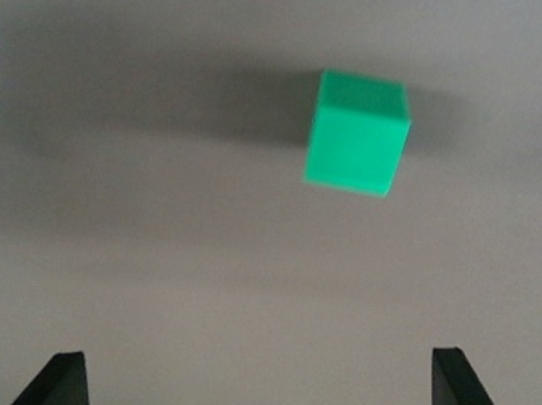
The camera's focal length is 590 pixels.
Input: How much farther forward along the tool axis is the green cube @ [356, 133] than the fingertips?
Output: It's 2.8in.
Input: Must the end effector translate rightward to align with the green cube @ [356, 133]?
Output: yes
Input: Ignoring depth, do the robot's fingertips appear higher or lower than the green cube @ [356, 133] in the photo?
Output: In the photo, the robot's fingertips appear lower than the green cube @ [356, 133].
